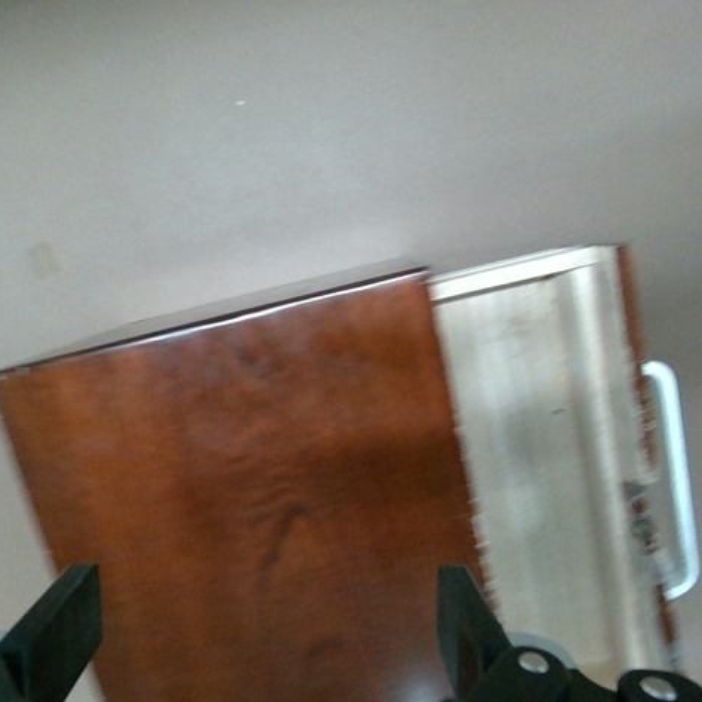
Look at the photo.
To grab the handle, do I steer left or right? The lateral correction needed for the handle is to the right.
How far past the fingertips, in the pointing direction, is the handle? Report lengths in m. In the pointing direction, the distance still to close between the jaws and the handle is 0.216m.
